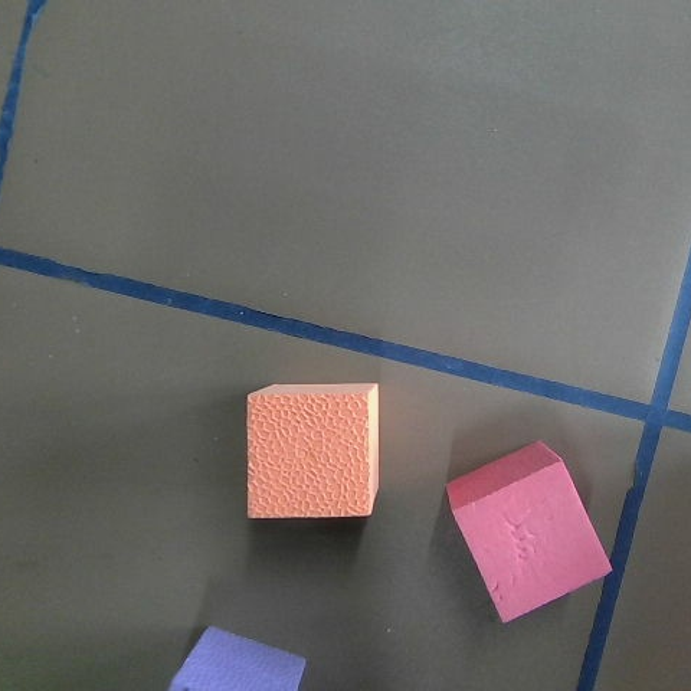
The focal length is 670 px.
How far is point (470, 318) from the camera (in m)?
0.381
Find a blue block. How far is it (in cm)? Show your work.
Pixel: (226, 661)
Endpoints: (187, 658), (303, 658)
Apparent size = 303 − 187 = 116 px
Real size ≈ 6.6 cm
Distance = focal length × real size / apparent size = 670 × 6.6 / 116 = 38.1 cm
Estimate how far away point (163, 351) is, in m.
0.380
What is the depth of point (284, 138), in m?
0.377
